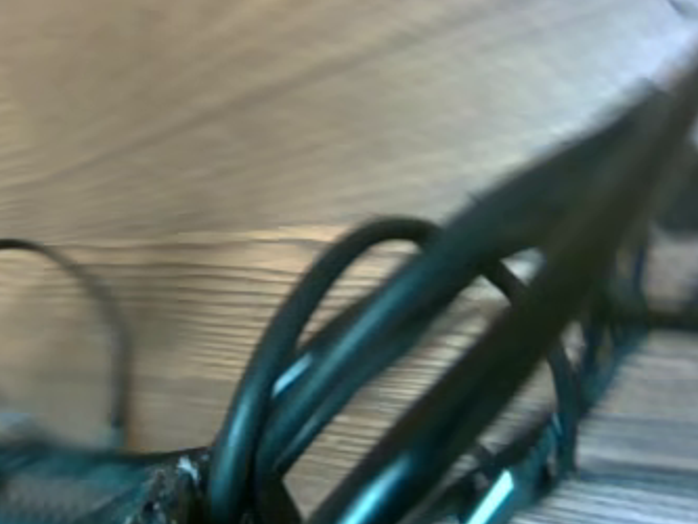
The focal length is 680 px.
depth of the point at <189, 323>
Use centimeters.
33.5 centimeters.
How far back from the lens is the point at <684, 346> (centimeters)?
24.5 centimeters.
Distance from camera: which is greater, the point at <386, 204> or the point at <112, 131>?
The point at <112, 131>.
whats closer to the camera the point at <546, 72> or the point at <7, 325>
The point at <546, 72>.
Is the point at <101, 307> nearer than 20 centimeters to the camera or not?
No.
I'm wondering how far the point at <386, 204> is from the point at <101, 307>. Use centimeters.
17.6 centimeters.
